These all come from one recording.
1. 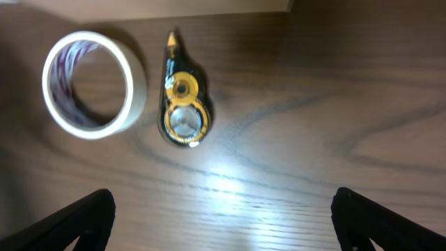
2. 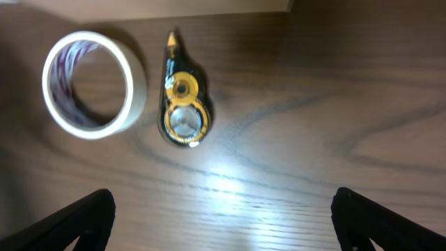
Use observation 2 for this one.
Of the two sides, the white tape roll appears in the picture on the left.
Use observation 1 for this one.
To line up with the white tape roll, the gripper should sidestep left.
